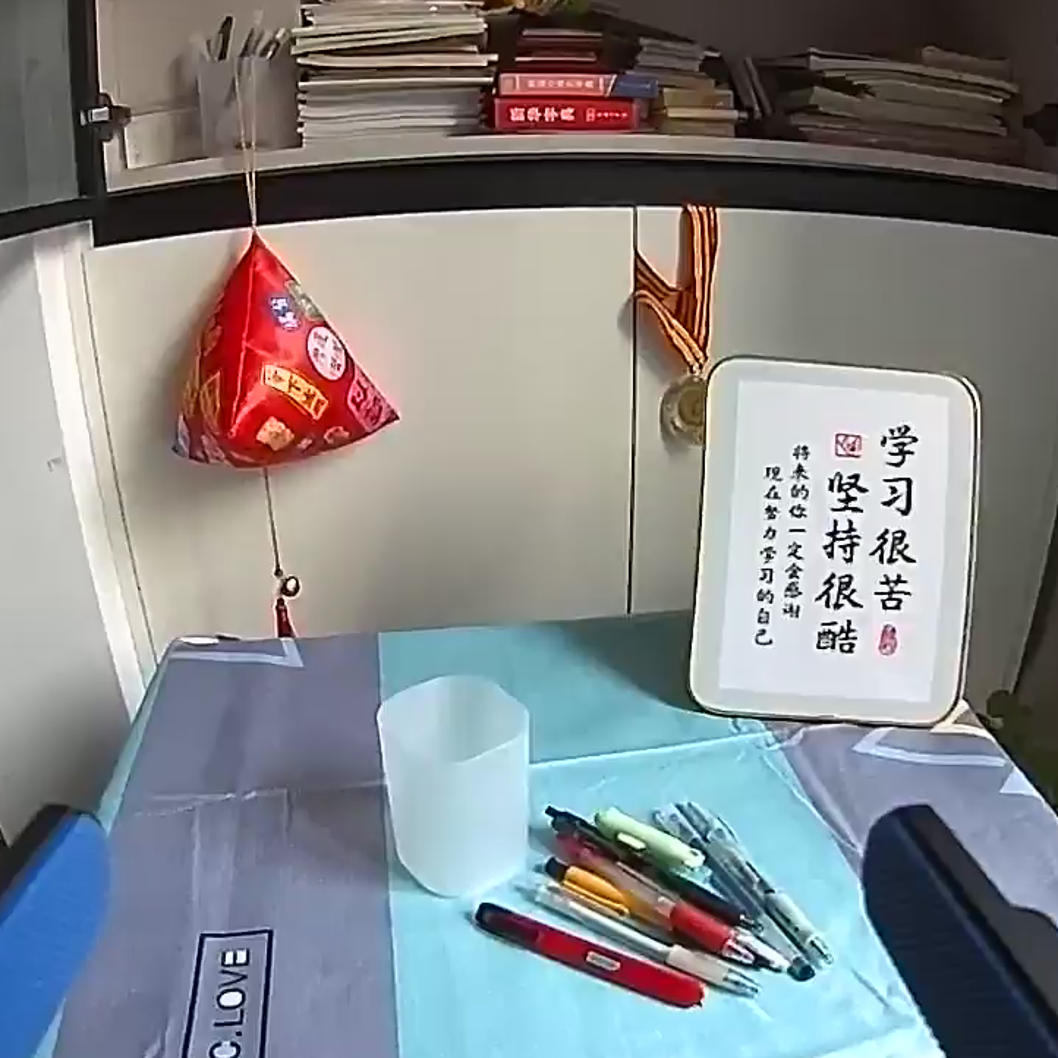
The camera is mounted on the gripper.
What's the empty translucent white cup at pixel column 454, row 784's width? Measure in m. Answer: 0.074 meters.
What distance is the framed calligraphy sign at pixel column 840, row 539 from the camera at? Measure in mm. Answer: 576 millimeters.
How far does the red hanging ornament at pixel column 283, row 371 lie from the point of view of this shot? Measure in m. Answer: 0.703 meters.
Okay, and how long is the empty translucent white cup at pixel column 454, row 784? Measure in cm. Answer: 12.1 centimeters.
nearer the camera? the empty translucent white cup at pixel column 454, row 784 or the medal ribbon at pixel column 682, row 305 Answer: The empty translucent white cup.
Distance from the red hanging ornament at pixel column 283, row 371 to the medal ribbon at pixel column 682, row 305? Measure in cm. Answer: 37.6 centimeters.
